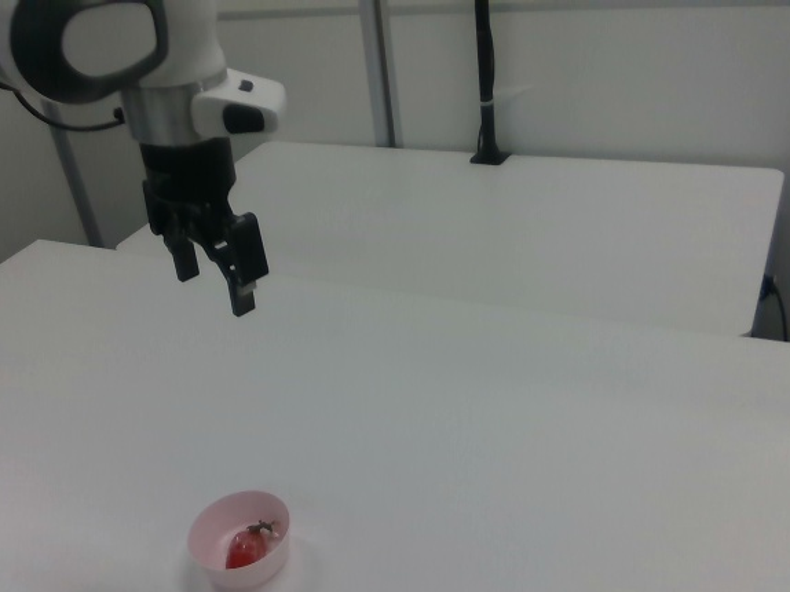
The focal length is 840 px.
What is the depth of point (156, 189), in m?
0.71
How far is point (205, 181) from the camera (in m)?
0.70
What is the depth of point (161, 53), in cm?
61.0
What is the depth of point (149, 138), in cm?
66.7
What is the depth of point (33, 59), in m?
0.55
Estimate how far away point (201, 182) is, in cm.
69.6
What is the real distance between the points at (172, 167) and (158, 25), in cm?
12.1
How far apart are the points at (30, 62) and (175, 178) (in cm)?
16.1
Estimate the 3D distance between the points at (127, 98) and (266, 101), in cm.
10.8
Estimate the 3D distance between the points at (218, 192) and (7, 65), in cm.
19.6
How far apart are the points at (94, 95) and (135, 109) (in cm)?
6.8
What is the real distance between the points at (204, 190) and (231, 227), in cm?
4.0
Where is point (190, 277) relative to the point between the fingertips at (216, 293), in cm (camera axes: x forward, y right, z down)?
2.6, -3.1, -1.7
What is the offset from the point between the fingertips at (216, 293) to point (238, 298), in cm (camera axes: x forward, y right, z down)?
-4.6, 2.8, 0.6
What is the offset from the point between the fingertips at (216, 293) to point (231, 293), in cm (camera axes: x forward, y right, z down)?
-4.9, 2.3, 0.2
